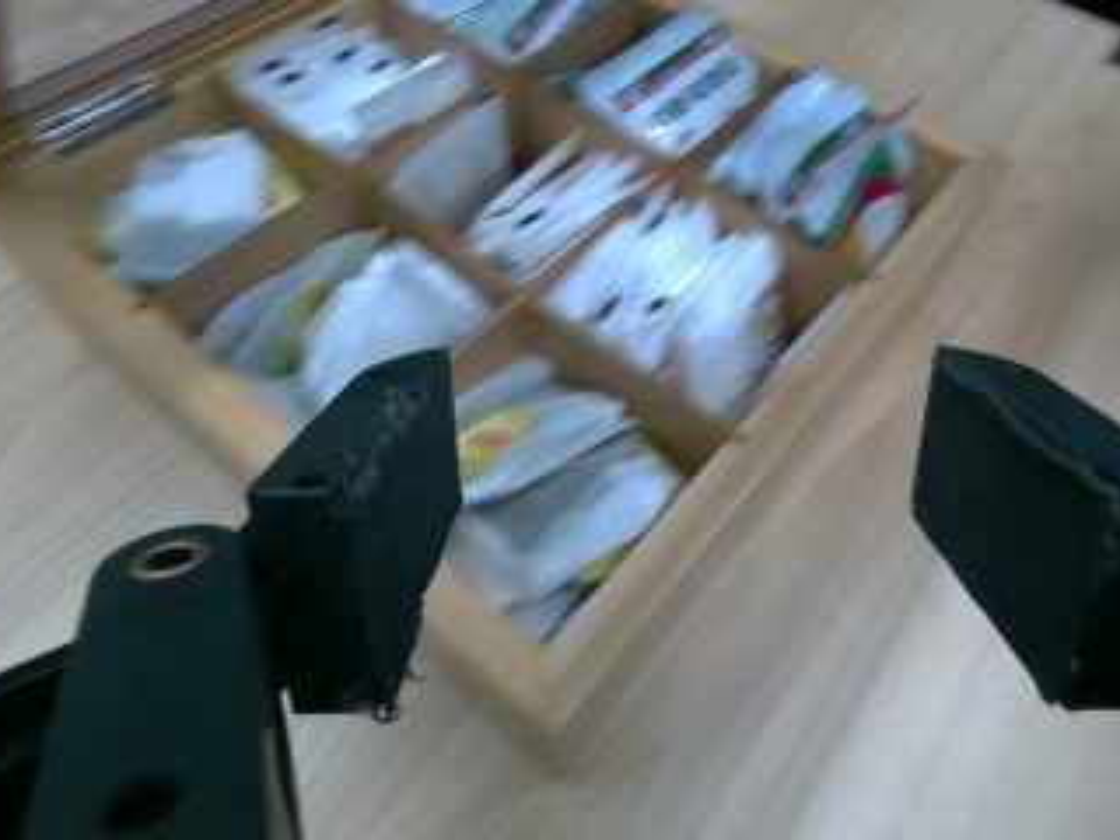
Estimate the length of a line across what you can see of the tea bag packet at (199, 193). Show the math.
Real size ≈ 5.4 cm
Edge pixels: (111, 251), (263, 151)
Size in pixels = √((263 − 111)² + (251 − 151)²) = 182 px
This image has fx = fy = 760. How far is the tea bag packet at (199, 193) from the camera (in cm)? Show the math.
Distance = focal length × real size / size in pixels = 760 × 5.4 / 182 = 22.5 cm
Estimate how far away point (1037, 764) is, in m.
0.222
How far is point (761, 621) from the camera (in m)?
0.237
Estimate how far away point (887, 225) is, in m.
0.256
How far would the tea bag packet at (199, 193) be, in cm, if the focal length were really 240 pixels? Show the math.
Distance = focal length × real size / size in pixels = 240 × 5.4 / 182 = 7.1 cm
